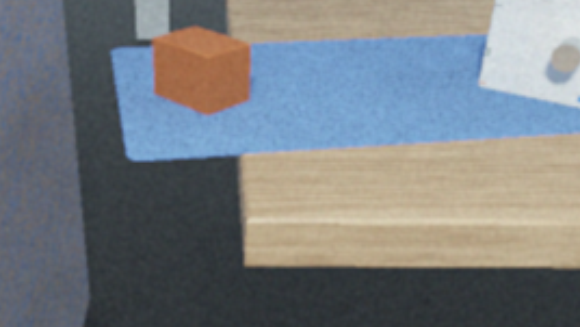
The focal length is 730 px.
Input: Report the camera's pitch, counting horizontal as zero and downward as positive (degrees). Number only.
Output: 26
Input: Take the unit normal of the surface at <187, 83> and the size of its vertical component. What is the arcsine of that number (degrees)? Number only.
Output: 0
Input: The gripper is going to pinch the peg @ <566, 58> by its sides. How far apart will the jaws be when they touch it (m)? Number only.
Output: 0.019
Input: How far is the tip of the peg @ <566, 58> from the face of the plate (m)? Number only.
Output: 0.019
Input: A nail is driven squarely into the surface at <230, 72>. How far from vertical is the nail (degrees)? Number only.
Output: 90
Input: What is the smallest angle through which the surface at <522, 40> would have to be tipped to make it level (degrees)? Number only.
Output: 90
